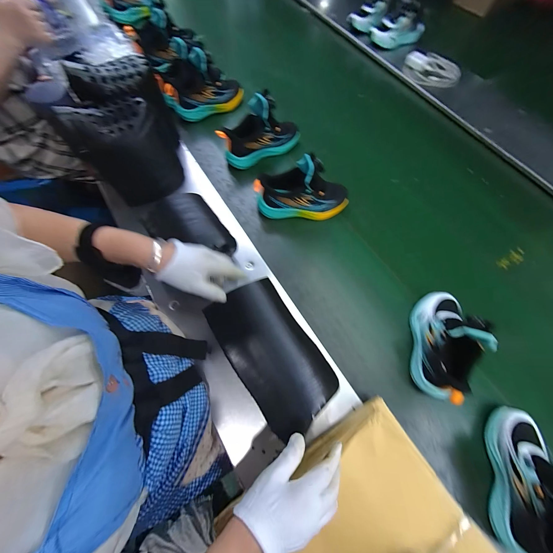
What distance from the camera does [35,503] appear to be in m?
0.154

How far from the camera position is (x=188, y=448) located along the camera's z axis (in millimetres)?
350

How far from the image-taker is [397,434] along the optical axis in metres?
0.365

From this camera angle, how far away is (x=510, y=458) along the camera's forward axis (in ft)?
1.238

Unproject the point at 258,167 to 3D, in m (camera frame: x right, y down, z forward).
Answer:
(-0.048, -0.301, 0.654)

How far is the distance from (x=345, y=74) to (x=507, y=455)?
1123mm

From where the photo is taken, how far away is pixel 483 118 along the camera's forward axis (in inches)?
27.93

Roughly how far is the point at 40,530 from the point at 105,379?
0.311 feet

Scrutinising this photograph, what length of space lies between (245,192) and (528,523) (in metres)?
0.783

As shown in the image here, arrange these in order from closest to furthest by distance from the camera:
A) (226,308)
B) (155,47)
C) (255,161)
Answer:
(226,308)
(255,161)
(155,47)

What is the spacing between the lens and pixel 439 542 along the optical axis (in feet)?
1.027

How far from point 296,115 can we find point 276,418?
0.908 m

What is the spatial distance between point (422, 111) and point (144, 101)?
2.681 ft

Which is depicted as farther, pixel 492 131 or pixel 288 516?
pixel 492 131

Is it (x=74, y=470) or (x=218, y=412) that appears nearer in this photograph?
(x=74, y=470)

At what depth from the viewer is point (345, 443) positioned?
0.359 meters

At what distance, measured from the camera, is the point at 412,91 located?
79.8 cm

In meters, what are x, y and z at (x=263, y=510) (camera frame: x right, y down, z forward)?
(-0.013, 0.250, 0.255)

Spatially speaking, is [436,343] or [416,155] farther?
[416,155]

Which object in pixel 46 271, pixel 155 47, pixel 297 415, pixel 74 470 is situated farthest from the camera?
pixel 155 47

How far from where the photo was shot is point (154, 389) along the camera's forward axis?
305mm

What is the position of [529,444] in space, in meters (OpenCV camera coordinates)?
(0.402, 0.266, 0.377)

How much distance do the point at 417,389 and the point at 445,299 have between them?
0.604ft
